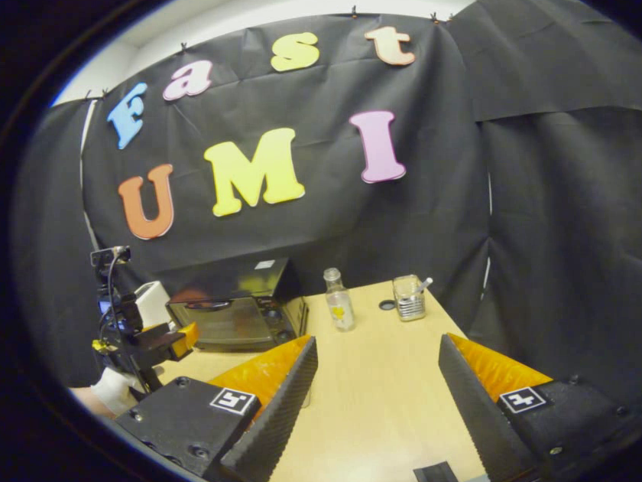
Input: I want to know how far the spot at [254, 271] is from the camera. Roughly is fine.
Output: 654mm
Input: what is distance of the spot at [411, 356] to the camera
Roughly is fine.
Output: 451mm
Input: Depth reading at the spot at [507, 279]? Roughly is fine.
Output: 746mm
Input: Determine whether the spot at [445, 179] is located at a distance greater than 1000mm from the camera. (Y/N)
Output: N
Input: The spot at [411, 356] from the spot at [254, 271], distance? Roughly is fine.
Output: 466mm
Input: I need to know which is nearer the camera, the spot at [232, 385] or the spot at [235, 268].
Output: the spot at [232, 385]
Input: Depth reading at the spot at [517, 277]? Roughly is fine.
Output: 681mm
